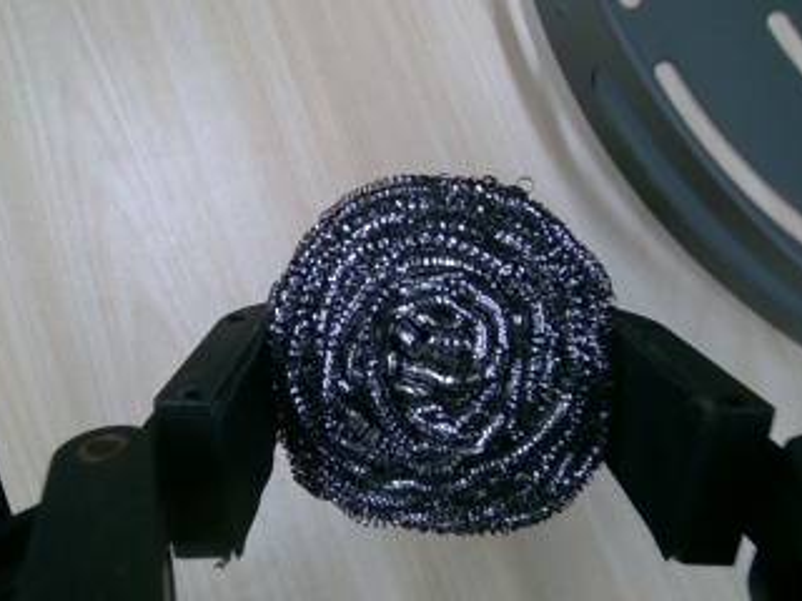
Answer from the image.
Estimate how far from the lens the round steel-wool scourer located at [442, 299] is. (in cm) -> 6.9
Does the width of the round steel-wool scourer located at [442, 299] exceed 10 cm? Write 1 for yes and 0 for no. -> 0
